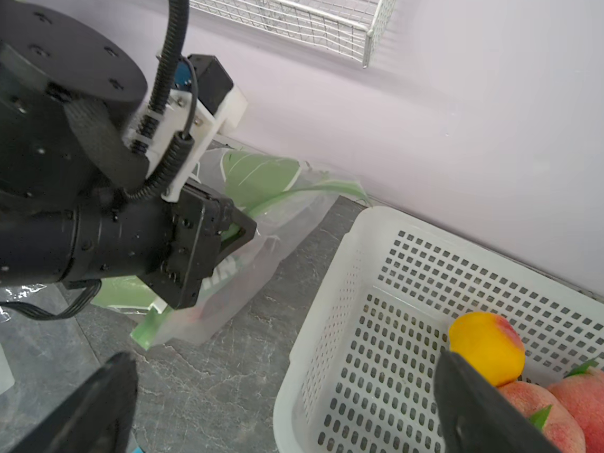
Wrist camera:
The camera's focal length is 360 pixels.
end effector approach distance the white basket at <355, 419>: 15.5 centimetres
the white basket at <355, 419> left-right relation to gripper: right
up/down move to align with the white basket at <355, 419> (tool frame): 27.7 centimetres down
